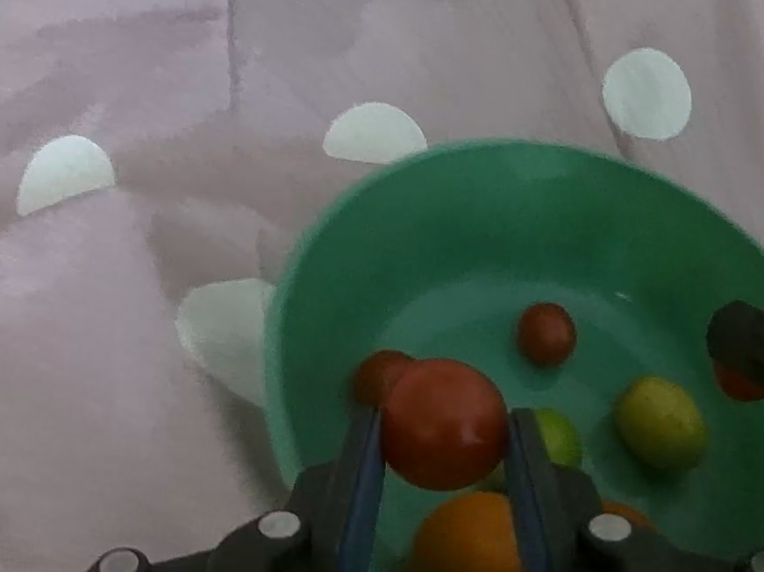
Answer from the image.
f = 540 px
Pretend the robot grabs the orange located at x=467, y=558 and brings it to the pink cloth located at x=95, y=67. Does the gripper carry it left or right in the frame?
Left.
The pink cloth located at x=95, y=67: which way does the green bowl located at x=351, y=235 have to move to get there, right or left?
Left.
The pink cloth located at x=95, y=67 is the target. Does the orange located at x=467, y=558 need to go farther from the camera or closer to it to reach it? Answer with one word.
Farther.
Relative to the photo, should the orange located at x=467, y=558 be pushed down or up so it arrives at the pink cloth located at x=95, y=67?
Up.
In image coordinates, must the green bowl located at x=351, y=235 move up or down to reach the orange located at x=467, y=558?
Down.
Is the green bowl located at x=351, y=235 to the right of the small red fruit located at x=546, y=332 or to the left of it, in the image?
Left.
